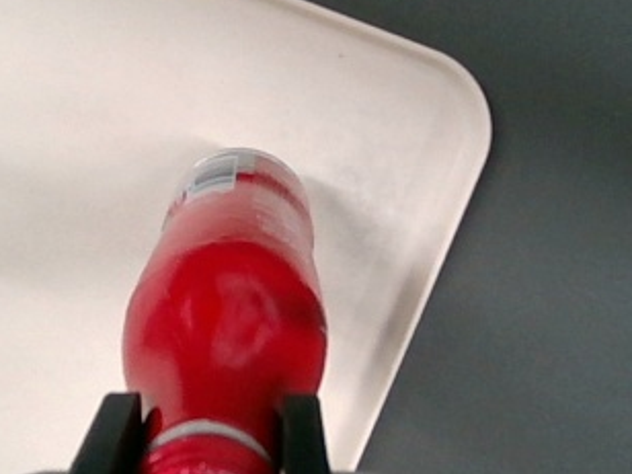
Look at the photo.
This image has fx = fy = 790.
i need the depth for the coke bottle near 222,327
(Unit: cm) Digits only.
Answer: 16.0
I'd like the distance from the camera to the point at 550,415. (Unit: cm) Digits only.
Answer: 36.5
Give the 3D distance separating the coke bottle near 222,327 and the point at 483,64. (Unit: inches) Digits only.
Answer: 8.8
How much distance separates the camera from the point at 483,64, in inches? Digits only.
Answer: 13.4
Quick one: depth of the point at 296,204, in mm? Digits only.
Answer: 256
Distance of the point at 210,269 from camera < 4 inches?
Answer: no
